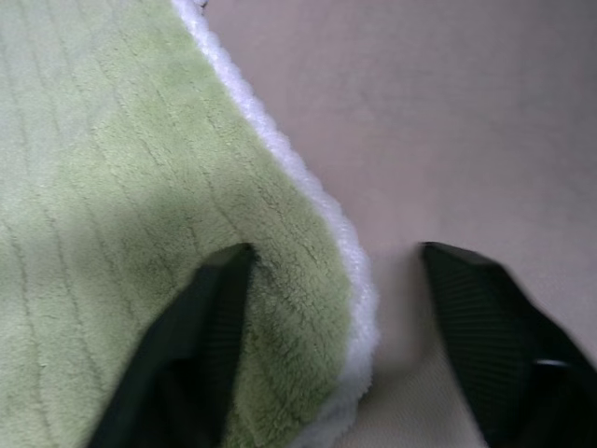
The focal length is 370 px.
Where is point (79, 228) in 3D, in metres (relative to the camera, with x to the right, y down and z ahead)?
(-0.068, 0.001, 0.114)

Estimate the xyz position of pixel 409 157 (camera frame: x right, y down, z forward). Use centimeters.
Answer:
(3.4, -2.1, 11.3)

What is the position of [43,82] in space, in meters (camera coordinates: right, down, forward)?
(-0.102, -0.057, 0.145)

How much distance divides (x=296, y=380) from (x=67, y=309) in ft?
0.221

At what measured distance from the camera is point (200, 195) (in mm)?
114

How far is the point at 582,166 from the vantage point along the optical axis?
0.347 ft

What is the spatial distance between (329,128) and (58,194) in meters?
0.092

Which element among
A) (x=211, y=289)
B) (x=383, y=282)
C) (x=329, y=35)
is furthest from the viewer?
(x=329, y=35)

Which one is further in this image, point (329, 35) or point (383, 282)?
point (329, 35)

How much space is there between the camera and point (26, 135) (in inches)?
5.23

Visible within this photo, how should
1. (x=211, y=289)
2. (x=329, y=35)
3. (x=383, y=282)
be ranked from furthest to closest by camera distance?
(x=329, y=35), (x=383, y=282), (x=211, y=289)

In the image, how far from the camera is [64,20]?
157 mm

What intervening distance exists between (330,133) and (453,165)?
0.039m

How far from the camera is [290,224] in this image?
0.106 m

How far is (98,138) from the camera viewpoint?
4.96 inches

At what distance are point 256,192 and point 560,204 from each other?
0.286 feet

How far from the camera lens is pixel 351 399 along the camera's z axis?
8.7 cm

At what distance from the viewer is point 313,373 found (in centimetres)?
8.8

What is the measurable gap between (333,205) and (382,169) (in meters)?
0.020

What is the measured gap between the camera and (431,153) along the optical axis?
0.113m

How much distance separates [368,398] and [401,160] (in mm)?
68

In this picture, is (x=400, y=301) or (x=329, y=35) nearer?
(x=400, y=301)
